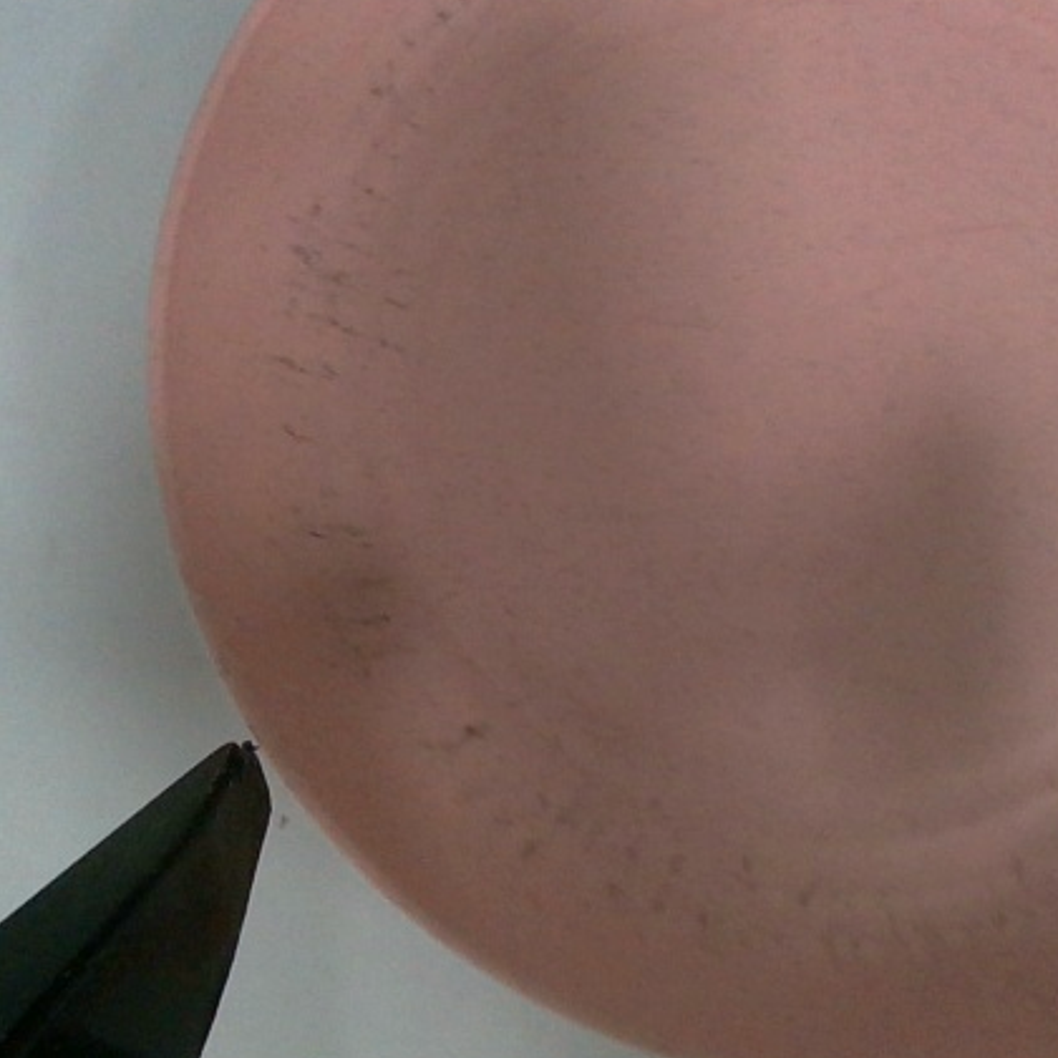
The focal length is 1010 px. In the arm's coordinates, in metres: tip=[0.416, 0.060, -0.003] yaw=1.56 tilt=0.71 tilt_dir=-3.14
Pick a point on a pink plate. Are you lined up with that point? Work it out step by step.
Pink plate: at (764, 429)
Where the gripper would land if lowered vertically: (613, 745)
Gap right in the picture ≈ 0.026 m
Gap up in the picture ≈ 0.054 m
Picture right, in the arm's axes = (cos(yaw), sin(yaw)) = (cos(1.56), sin(1.56)) = (0.011, 1.000)
Picture up, in the arm's axes = (-sin(yaw), cos(yaw)) = (-1.000, 0.011)
Move = gap right · picture right + gap up · picture up = 0.026 · (0.011, 1.000) + 0.054 · (-1.000, 0.011) = (-0.054, 0.027) m
New position = tip + move = (0.416, 0.060) + (-0.054, 0.027) = (0.362, 0.087) m
Length of the move = √((-0.054)² + 0.027²) = 0.060 m
Lined up (within 0.02 m)? 0.060 ≥ 0.02, so no
